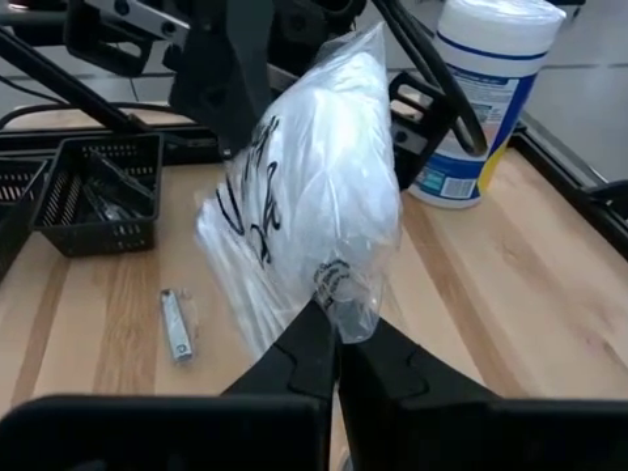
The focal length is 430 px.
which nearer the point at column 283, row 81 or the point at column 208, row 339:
the point at column 283, row 81
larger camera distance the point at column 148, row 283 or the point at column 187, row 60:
the point at column 148, row 283
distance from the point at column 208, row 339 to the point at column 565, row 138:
2826 mm
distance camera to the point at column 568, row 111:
2847 mm
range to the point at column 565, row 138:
2597 mm
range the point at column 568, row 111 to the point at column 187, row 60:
3258 mm
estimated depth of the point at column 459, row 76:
419 mm
